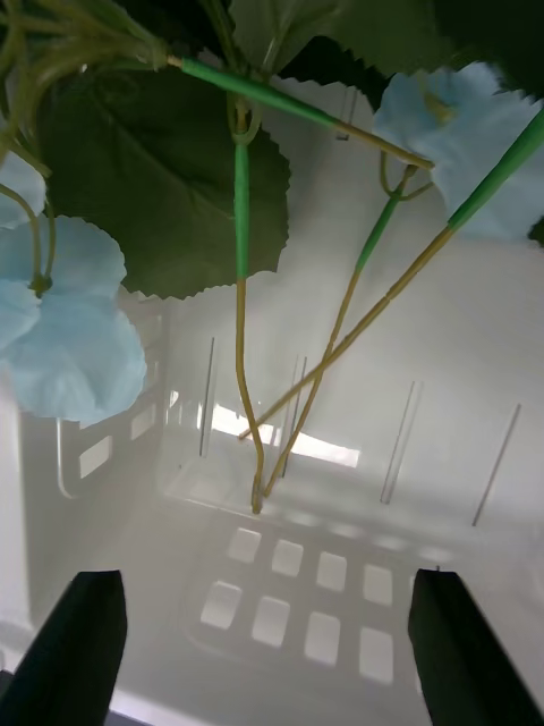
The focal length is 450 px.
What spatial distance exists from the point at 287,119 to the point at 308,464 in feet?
0.578

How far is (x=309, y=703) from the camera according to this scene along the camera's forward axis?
17.8cm

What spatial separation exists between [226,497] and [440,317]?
0.522ft

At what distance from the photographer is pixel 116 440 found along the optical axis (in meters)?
0.220

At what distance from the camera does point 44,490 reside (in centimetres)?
17.7

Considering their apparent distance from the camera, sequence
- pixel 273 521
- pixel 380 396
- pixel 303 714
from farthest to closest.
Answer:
pixel 273 521, pixel 380 396, pixel 303 714

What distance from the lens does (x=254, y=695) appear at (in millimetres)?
178

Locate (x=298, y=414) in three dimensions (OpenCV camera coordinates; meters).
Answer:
(0.016, 0.028, 0.243)

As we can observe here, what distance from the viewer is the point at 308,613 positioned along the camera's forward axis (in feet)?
0.705

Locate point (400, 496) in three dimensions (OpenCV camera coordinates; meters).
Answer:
(0.072, 0.073, 0.243)

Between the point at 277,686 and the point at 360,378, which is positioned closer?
the point at 277,686

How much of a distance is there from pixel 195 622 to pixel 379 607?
92 mm

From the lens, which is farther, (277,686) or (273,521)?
(273,521)

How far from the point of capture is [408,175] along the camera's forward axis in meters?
0.196

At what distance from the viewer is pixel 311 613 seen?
215 mm

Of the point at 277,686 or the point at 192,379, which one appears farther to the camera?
the point at 192,379

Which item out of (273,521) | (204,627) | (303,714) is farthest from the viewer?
(273,521)

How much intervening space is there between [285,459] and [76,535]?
112mm

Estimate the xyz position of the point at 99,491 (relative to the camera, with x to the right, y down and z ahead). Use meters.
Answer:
(-0.082, 0.062, 0.214)

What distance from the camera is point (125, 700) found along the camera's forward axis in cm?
17.5

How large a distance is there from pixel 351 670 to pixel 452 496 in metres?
0.099

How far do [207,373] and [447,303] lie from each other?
12.9 cm

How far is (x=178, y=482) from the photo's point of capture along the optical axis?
0.272 meters
